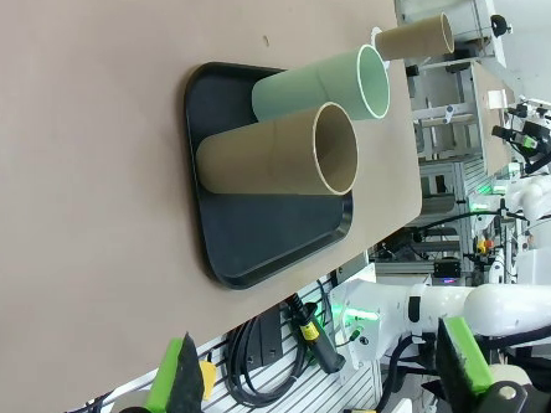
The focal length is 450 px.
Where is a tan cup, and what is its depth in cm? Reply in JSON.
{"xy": [300, 151], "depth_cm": 38.7}
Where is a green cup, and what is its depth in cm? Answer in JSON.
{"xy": [350, 79], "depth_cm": 47.7}
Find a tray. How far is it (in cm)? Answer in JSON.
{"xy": [253, 235], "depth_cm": 54.8}
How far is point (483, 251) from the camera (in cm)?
233.9
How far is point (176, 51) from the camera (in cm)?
46.8
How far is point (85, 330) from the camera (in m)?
0.343
